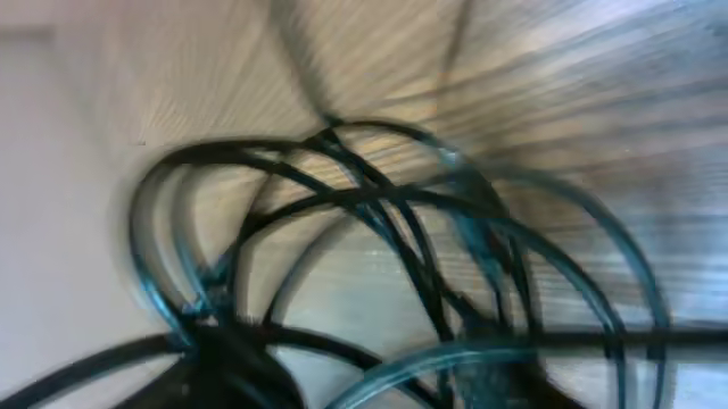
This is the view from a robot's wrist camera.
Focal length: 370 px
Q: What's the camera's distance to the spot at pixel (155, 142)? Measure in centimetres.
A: I'd estimate 47.9 cm.
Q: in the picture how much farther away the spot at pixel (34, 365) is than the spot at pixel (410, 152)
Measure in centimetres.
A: 47.7 cm farther.
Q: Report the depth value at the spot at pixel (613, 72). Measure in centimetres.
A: Maybe 11.3 cm.
